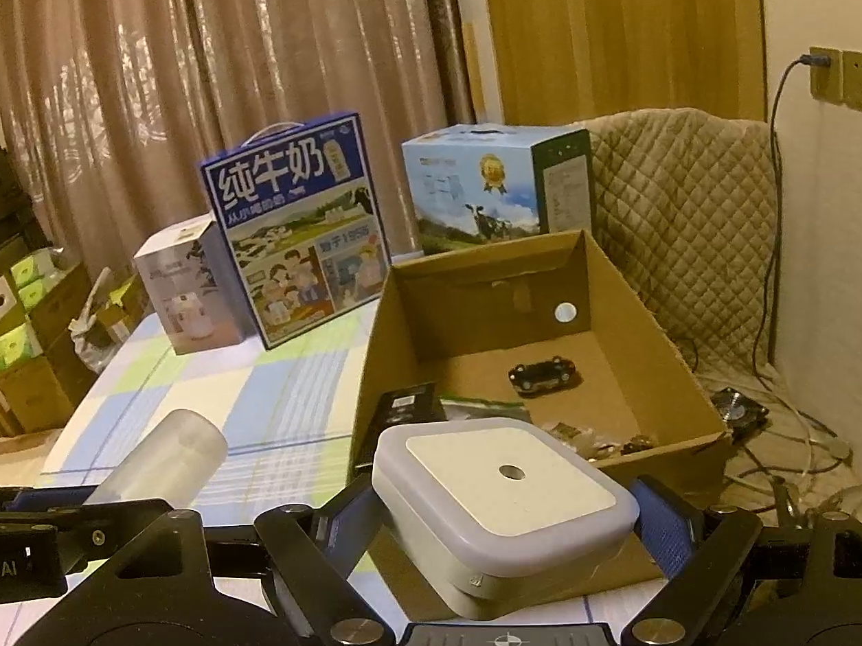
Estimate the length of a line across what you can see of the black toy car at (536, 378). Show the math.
True size ≈ 6.5 cm
Edge pixels: (512, 384), (576, 370)
Size in pixels = √((576 − 512)² + (384 − 370)²) = 66 px
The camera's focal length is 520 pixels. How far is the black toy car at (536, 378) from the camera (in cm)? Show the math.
Distance from the camera = focal length × true size / size in pixels = 520 × 6.5 / 66 = 51.2 cm
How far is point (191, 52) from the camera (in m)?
1.183
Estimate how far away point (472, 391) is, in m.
0.534
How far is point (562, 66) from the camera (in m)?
0.729
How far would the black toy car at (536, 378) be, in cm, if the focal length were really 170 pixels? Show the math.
Distance from the camera = focal length × true size / size in pixels = 170 × 6.5 / 66 = 16.7 cm
